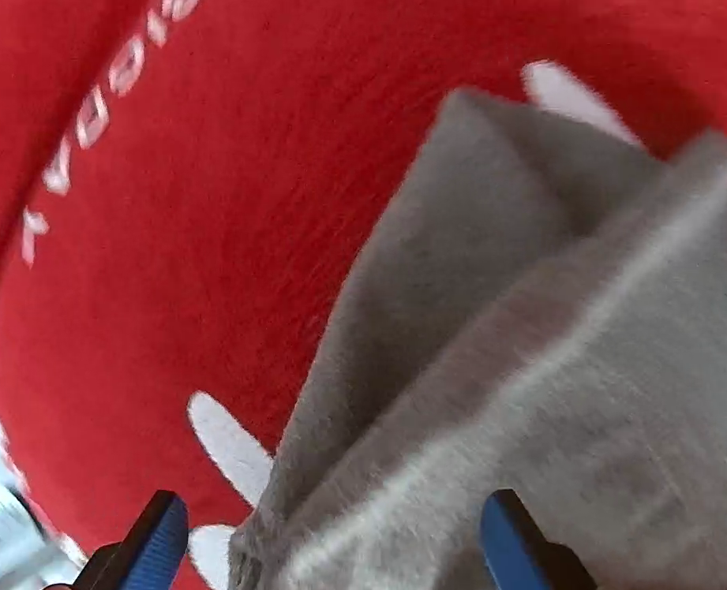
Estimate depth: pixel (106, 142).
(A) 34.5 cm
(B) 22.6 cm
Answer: (B)
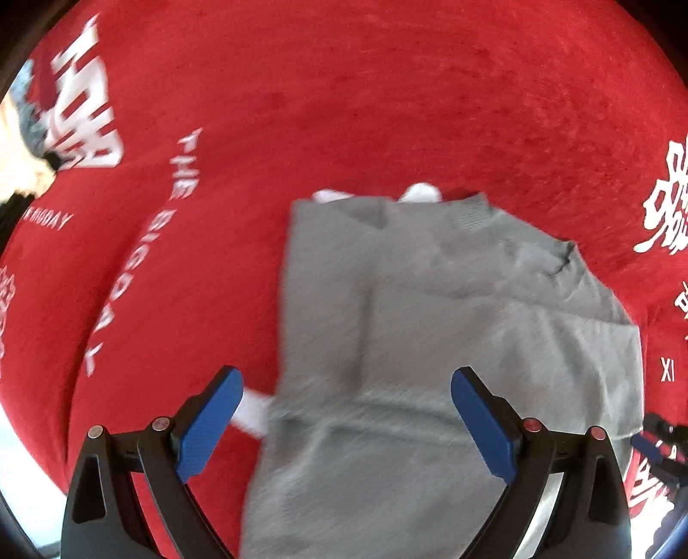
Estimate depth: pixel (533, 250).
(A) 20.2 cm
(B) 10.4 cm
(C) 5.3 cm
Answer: (A)
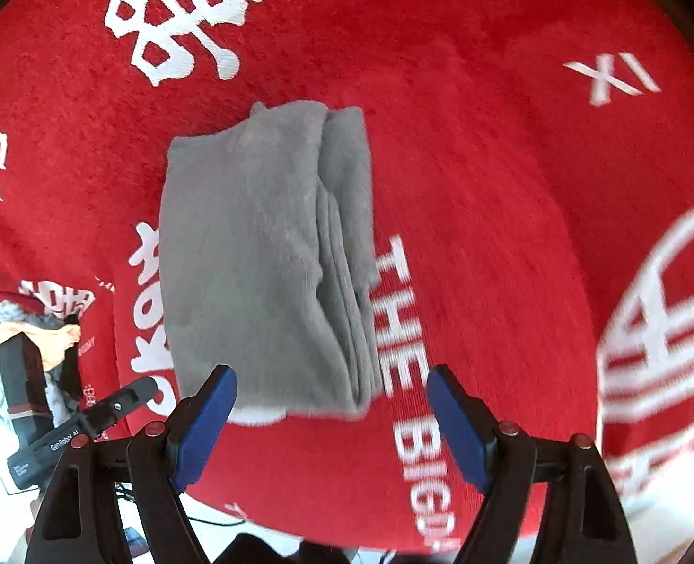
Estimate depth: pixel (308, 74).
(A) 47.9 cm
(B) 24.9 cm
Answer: (B)
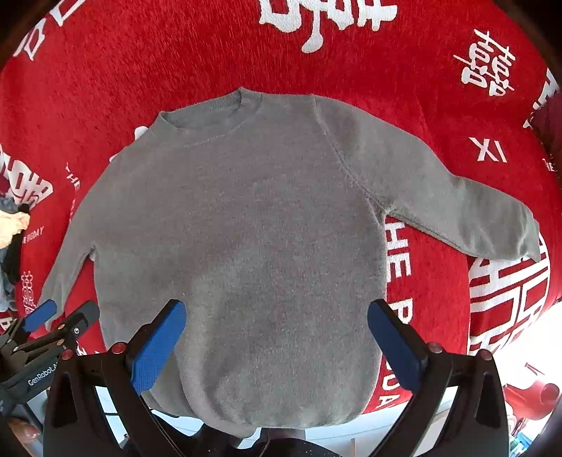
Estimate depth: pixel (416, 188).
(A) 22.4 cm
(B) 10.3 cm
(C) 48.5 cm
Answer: (A)
